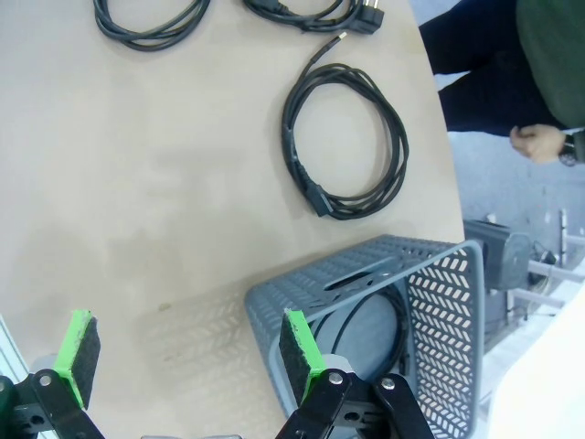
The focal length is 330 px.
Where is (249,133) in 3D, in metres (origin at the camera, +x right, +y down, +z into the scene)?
(-0.043, -0.092, 0.322)

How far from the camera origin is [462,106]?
718 mm

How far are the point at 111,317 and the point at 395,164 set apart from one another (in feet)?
1.16

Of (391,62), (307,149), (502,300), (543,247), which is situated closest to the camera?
(307,149)

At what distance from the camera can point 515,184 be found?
1.75 metres

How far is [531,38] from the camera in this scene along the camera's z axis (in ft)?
1.40

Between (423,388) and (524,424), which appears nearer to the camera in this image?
(423,388)

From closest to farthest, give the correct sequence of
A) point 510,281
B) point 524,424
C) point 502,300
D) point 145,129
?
1. point 145,129
2. point 524,424
3. point 510,281
4. point 502,300

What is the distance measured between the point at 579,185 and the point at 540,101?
270.1cm

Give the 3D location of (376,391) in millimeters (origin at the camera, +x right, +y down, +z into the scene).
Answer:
(25, 50, 89)

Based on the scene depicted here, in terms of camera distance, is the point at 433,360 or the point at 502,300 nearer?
the point at 433,360

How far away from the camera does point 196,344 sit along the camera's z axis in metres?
0.33

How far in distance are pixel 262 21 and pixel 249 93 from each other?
0.284 ft

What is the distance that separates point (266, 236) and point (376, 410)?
264 mm

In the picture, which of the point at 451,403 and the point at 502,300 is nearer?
the point at 451,403

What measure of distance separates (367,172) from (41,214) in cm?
35.4

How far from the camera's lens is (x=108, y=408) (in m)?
0.30

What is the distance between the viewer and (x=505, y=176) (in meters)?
1.71

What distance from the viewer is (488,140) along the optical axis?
162.9cm

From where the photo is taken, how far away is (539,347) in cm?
61.6

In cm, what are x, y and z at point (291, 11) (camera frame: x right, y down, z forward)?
(-0.1, -22.5, 29.9)

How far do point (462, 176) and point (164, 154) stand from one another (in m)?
1.64

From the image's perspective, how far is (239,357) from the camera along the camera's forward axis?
347 millimetres
